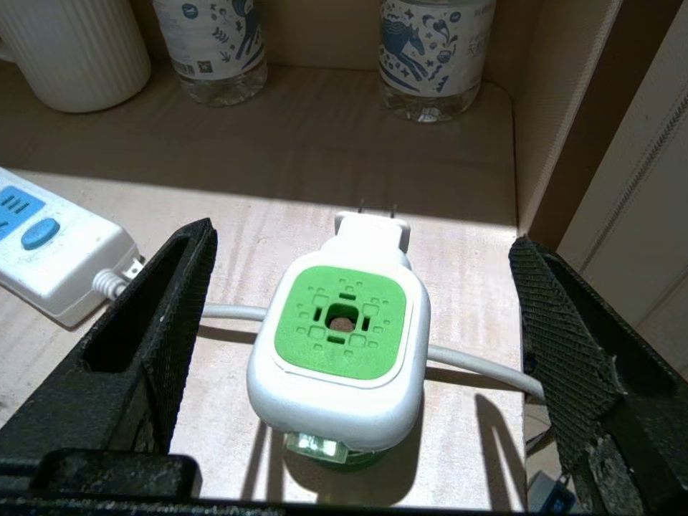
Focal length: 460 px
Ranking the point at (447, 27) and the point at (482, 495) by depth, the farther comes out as the point at (447, 27).
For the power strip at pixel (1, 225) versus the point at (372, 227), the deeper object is the power strip at pixel (1, 225).
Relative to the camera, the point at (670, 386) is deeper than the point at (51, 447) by 2.1 centimeters.
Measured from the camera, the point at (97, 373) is 7.1 centimeters away.
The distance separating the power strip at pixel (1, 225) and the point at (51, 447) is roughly 22.4 centimeters.
